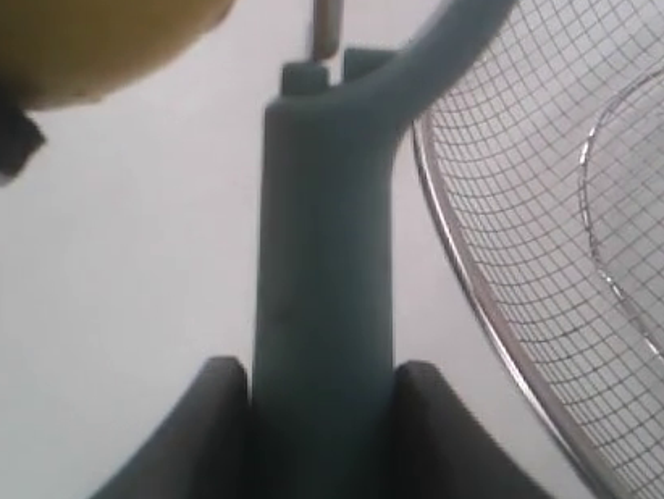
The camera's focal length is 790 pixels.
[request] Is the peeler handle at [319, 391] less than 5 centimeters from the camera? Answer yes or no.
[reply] no
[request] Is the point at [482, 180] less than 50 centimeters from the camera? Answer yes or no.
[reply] yes
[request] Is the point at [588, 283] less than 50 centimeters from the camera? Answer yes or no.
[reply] yes
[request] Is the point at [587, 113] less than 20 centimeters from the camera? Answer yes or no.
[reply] no
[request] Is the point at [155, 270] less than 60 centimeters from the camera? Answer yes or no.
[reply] yes
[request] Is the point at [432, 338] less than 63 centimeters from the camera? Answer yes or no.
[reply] yes
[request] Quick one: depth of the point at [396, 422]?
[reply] Around 10.5 centimeters.
